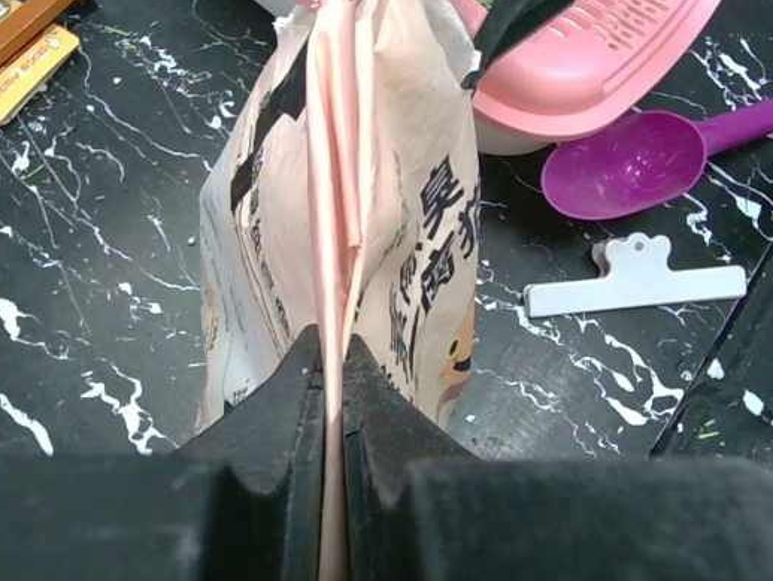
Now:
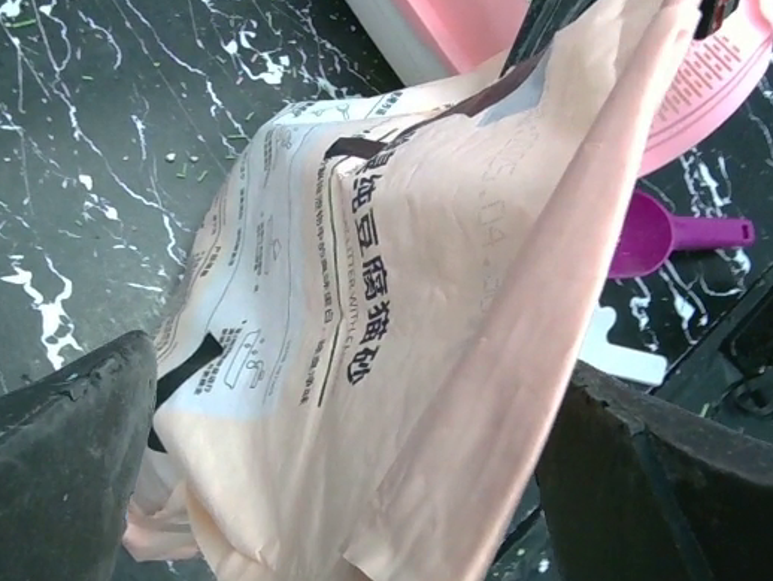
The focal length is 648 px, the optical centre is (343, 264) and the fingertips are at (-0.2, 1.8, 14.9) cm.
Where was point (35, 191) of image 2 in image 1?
[86, 312]
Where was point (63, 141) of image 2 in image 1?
[96, 259]
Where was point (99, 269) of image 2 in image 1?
[159, 361]
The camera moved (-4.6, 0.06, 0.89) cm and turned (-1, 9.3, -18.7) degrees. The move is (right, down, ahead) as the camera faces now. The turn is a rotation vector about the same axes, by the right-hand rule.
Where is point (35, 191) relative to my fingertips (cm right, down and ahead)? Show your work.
In image 1: (86, 312)
Lens distortion: small
With the camera's turn undone = (86, 312) rotated by (1, -9.3, 18.7) degrees = (-44, 194)
Parallax in x = -44 - 35 = -79 px
Pixels from centre = -44 - 343 = -387 px
Depth = (focal length * move right - pixels from centre * move ahead) / parallax = (648 * (-4.6) - (-387) * 0.89) / (-79) = (-2980.8 - (-344.43)) / (-79) = -2636.37 / (-79) = 33.4 cm
Right of the camera = (x - centre x) * depth / focal length = (35 - 343) * 33.4 / 648 = -15.9 cm
Down from the camera = (y - centre y) * depth / focal length = (191 - 264) * 33.4 / 648 = -3.8 cm
Offset = (right, down, depth) - fingertips = (-15.9, -3.8, 33.4) - (-0.2, 1.8, 14.9) = (-15.7, -5.6, 18.5) cm
Between the fingers? no
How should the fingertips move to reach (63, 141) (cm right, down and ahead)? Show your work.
In image 1: (96, 259)
Lens distortion: small
With the camera's turn undone = (96, 259) rotated by (1, -9.3, 18.7) degrees = (-14, 144)
Parallax in x = -14 - 63 = -77 px
Pixels from centre = -14 - 343 = -357 px
Depth = (focal length * move right - pixels from centre * move ahead) / parallax = (648 * (-4.6) - (-357) * 0.89) / (-77) = (-2980.8 - (-317.73)) / (-77) = -2663.07 / (-77) = 34.6 cm
Right of the camera = (x - centre x) * depth / focal length = (63 - 343) * 34.6 / 648 = -15.0 cm
Down from the camera = (y - centre y) * depth / focal length = (141 - 264) * 34.6 / 648 = -6.6 cm
Offset = (right, down, depth) - fingertips = (-15.0, -6.6, 34.6) - (-0.2, 1.8, 14.9) = (-14.8, -8.4, 19.7) cm
Between the fingers? no
